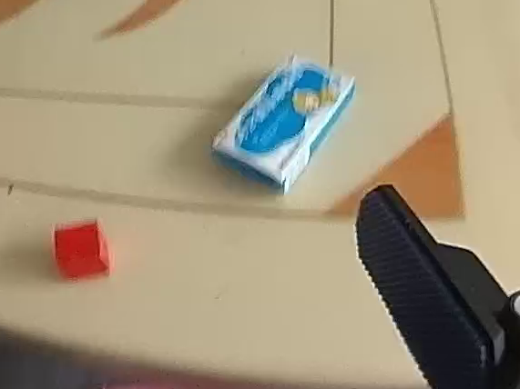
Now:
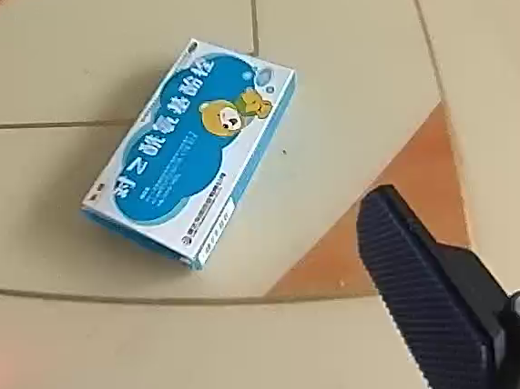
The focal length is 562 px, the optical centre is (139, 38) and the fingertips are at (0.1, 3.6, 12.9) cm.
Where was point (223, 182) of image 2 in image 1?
[304, 139]
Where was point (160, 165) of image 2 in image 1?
[265, 125]
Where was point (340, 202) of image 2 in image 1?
[377, 161]
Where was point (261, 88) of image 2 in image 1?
[333, 86]
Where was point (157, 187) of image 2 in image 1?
[262, 137]
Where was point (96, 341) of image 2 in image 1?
[209, 234]
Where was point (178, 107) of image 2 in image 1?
[279, 92]
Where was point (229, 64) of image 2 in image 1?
[314, 70]
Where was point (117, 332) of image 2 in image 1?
[223, 230]
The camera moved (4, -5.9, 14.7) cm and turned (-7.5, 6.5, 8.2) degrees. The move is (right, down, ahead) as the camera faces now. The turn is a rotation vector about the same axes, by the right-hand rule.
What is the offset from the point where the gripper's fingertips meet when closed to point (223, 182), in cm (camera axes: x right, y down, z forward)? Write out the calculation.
Same point in image 1: (304, 139)
Lens distortion: small
Corrected for the turn = (304, 139) rotated by (7.5, -6.5, -8.2) degrees = (242, 44)
Parallax in y = 44 − 182 = -138 px
Pixels from centre = 44 − 38 = 6 px
Depth = (focal length × move down − pixels from centre × move ahead) / parallax = (562 × (-5.9) − 6 × 14.7) / (-138) = (-3315.8 − 88.2) / (-138) = -3404 / (-138) = 24.7 cm
Right of the camera ≈ 3.8 cm
Down from the camera ≈ 6.6 cm
Offset = (right, down, depth) − fingertips = (3.8, 6.6, 24.7) − (0.1, 3.6, 12.9) = (3.7, 3.0, 11.8) cm
Between the fingers? no
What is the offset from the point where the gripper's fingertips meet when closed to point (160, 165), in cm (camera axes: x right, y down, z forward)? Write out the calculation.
Same point in image 1: (265, 125)
Lens distortion: small
Corrected for the turn = (265, 125) rotated by (7.5, -6.5, -8.2) degrees = (204, 36)
Parallax in y = 36 − 165 = -129 px
Pixels from centre = 36 − 38 = -2 px
Depth = (focal length × move down − pixels from centre × move ahead) / parallax = (562 × (-5.9) − (-2) × 14.7) / (-129) = (-3315.8 − (-29.4)) / (-129) = -3286.4 / (-129) = 25.5 cm
Right of the camera = (x − centre x) × depth / focal length = (160 − 139) × 25.5 / 562 = 1.0 cm
Down from the camera = (y − centre y) × depth / focal length = (165 − 38) × 25.5 / 562 = 5.8 cm
Offset = (right, down, depth) − fingertips = (1.0, 5.8, 25.5) − (0.1, 3.6, 12.9) = (0.9, 2.2, 12.6) cm
Between the fingers? no
